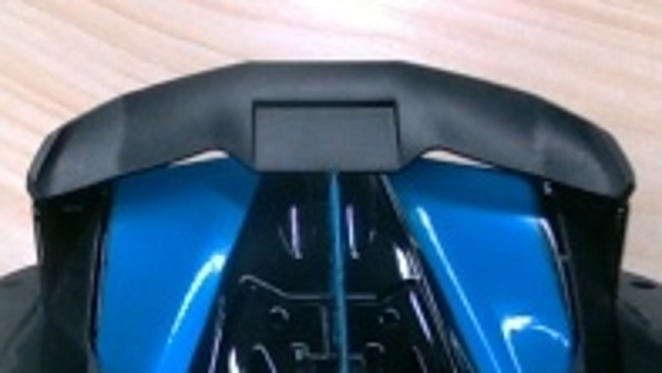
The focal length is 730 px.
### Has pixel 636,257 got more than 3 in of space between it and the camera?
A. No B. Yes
B.

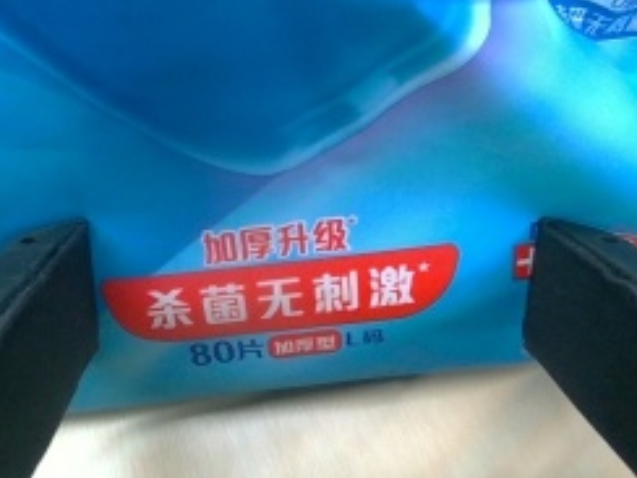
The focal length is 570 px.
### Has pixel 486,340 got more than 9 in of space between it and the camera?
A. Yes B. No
B.

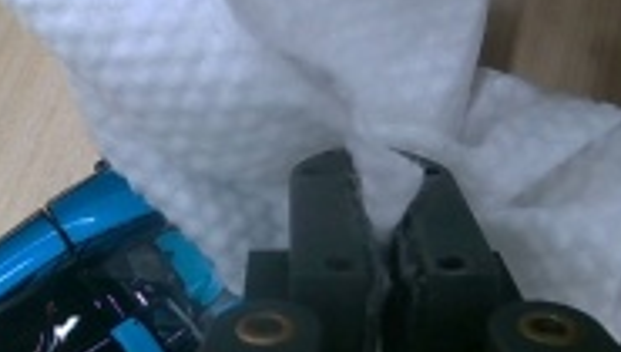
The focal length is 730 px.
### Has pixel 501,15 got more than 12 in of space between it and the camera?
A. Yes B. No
B.

